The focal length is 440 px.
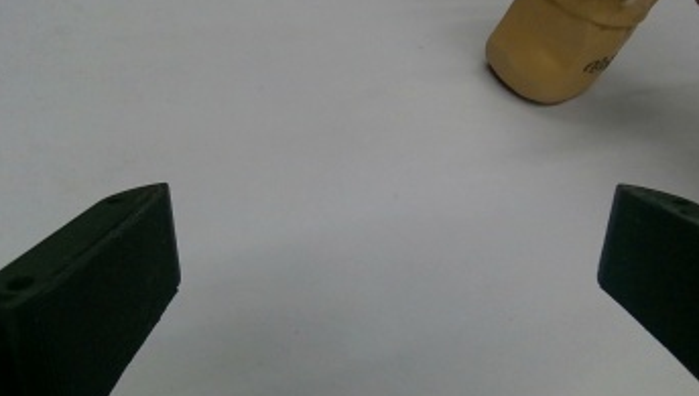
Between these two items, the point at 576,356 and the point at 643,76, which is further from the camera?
the point at 643,76

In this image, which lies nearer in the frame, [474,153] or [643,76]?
[474,153]

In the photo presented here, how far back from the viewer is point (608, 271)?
93mm

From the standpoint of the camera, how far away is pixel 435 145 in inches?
9.87

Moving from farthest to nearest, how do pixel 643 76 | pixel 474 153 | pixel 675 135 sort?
pixel 643 76 > pixel 675 135 > pixel 474 153

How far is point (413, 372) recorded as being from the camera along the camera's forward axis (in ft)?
0.56

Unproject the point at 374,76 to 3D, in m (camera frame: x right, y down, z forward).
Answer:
(0.016, -0.078, 0.281)

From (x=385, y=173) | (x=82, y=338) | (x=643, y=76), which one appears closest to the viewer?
(x=82, y=338)

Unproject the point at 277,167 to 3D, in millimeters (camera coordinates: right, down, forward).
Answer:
(-36, -15, 223)

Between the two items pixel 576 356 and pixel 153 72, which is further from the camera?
pixel 153 72

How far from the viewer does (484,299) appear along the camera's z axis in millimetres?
194

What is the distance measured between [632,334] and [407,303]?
104 mm

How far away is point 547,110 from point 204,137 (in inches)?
8.51

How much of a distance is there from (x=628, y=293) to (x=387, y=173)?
0.499 ft

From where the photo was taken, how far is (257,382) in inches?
6.22

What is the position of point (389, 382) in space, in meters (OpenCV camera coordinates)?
(0.015, 0.069, 0.165)

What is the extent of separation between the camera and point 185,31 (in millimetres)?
279

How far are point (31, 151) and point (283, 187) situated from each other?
11.6cm

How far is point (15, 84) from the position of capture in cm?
22.8

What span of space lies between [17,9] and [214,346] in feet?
0.81

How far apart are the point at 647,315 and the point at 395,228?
0.432 feet

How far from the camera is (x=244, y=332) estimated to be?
16.9cm

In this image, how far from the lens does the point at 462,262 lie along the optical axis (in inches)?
8.03
